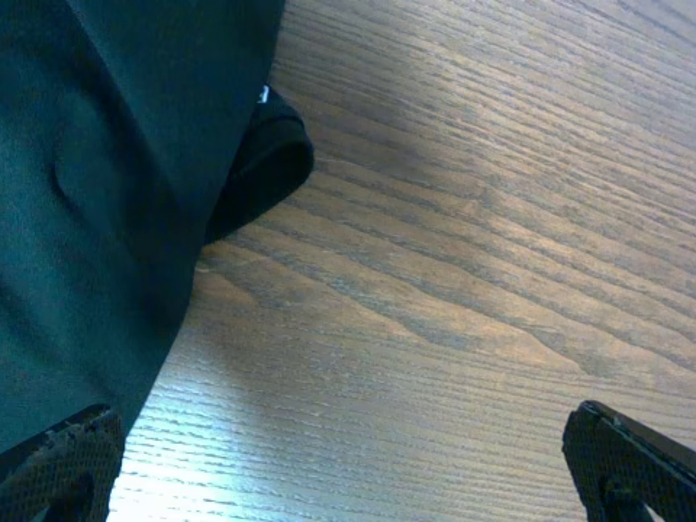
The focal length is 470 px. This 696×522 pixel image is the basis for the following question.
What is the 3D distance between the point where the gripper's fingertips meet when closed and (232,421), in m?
0.11

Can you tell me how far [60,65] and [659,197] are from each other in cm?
28.4

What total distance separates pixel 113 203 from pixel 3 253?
3.8 cm

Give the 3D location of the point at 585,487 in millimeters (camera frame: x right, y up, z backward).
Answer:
(45, -43, -88)

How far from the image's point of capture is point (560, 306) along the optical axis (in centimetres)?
23.3

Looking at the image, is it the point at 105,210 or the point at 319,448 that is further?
the point at 319,448

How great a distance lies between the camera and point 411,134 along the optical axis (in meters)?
0.22

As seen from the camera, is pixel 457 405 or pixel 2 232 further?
pixel 457 405

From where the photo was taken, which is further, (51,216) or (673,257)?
(673,257)

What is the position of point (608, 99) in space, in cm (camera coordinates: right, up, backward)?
(14.0, 8.7, -25.2)

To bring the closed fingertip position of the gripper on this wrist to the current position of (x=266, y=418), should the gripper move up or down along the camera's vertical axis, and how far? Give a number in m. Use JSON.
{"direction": "down", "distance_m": 0.031}

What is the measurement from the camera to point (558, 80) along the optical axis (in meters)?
0.24

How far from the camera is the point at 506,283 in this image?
22.7 centimetres

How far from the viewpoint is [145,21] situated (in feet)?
0.55

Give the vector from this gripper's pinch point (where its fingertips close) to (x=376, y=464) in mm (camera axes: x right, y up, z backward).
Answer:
(14, -54, -108)

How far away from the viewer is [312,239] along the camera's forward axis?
206 mm

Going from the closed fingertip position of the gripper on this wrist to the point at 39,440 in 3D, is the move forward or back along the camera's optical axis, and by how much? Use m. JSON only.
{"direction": "back", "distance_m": 0.023}

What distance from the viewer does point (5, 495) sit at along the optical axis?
6.2 centimetres

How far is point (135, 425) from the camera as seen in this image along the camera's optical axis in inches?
7.14

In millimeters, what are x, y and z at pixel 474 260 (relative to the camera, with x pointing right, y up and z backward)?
(60, 0, -224)

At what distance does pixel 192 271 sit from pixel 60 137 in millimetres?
64

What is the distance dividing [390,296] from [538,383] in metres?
0.09

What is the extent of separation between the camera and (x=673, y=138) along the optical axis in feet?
0.85

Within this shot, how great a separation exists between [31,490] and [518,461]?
0.677ft

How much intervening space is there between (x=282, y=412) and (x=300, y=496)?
0.04 m

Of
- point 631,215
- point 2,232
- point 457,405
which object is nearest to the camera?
point 2,232

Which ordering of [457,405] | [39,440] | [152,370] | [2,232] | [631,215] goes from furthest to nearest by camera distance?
1. [631,215]
2. [457,405]
3. [152,370]
4. [2,232]
5. [39,440]
